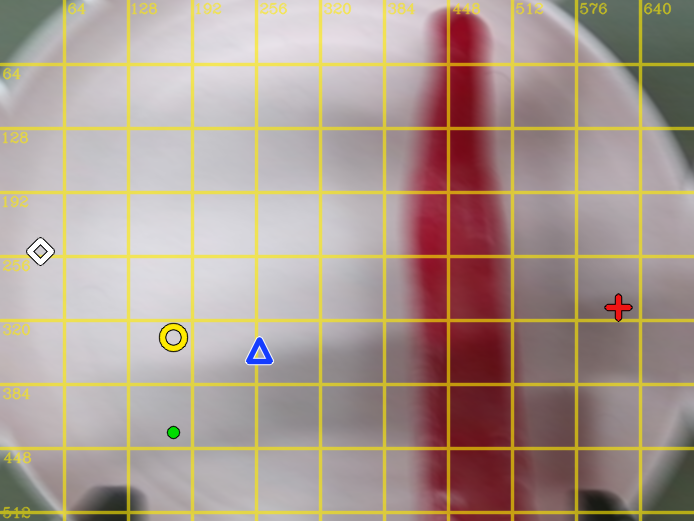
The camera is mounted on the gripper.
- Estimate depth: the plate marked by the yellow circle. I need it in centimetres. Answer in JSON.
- {"result_cm": 22.5}
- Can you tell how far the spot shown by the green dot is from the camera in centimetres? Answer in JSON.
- {"result_cm": 23.3}
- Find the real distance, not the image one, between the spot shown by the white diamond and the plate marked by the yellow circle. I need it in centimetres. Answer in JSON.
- {"result_cm": 4.4}
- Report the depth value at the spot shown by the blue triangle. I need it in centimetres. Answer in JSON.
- {"result_cm": 22.2}
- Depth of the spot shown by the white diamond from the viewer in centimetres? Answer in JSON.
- {"result_cm": 21.3}
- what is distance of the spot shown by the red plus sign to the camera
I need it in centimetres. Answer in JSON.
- {"result_cm": 19.6}
